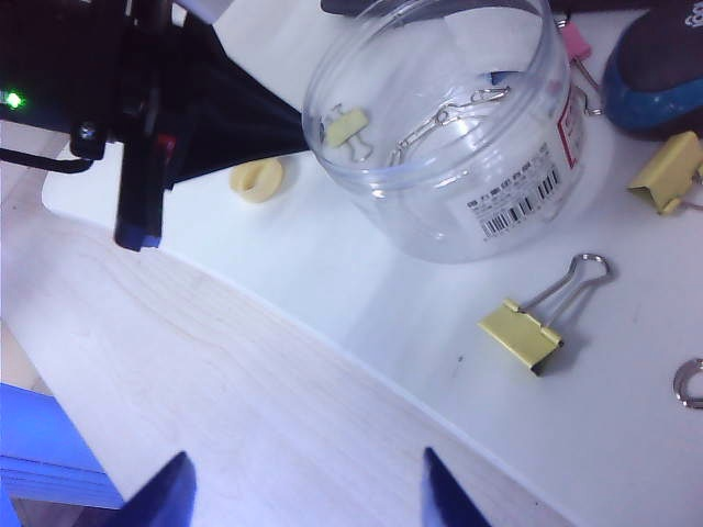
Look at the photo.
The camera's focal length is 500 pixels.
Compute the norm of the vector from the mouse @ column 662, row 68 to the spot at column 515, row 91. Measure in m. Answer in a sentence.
A straight line from the mouse @ column 662, row 68 to the spot at column 515, row 91 would be 0.057 m long.
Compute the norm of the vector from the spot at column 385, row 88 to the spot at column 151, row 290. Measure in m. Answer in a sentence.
A straight line from the spot at column 385, row 88 to the spot at column 151, row 290 would be 0.281 m long.
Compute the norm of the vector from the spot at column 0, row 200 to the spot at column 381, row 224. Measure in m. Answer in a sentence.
A straight line from the spot at column 0, row 200 to the spot at column 381, row 224 would be 0.690 m long.
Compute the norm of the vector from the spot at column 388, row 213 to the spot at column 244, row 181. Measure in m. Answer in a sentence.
A straight line from the spot at column 388, row 213 to the spot at column 244, row 181 would be 0.148 m long.
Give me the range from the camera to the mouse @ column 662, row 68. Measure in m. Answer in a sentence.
Relative to the camera, the mouse @ column 662, row 68 sits at a depth of 0.169 m.
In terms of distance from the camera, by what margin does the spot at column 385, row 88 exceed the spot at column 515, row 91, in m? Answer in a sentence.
Relative to the spot at column 515, row 91, the spot at column 385, row 88 is further back by 0.078 m.
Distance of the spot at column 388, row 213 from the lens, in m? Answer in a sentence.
Relative to the camera, the spot at column 388, row 213 sits at a depth of 0.190 m.
